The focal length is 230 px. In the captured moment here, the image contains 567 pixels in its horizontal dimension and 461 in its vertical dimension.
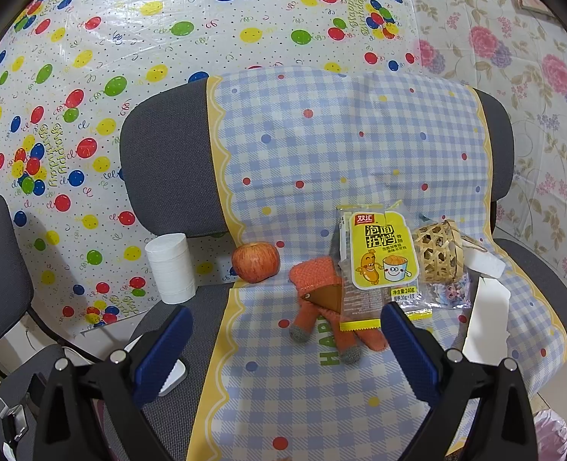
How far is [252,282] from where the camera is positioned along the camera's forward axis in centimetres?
39.2

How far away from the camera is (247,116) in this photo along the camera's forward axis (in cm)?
33.7

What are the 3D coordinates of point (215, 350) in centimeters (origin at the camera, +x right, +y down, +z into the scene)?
(-9.2, 16.0, 27.5)

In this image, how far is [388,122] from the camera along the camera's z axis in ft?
1.156

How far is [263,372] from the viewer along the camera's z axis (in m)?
0.241

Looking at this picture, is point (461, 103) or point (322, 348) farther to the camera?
point (461, 103)

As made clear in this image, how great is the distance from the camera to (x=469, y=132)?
13.61 inches

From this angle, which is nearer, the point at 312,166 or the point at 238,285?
the point at 312,166

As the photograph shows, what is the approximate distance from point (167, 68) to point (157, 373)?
0.521 m

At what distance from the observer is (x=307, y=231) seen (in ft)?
1.348

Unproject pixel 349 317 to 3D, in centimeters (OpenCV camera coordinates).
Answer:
(7.5, 9.8, 24.7)

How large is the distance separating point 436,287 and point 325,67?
542mm

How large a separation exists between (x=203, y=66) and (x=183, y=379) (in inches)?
21.92

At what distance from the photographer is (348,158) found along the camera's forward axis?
356 millimetres

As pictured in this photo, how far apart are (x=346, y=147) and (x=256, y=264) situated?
237 mm

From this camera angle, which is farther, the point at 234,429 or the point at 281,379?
the point at 281,379

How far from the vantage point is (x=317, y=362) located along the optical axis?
0.241 metres

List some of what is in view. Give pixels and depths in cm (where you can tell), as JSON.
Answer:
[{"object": "yellow snack packet", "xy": [380, 266], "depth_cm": 26.1}, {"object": "balloon sheet", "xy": [59, 112]}, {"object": "checked cloth", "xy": [325, 351], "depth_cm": 25.3}]
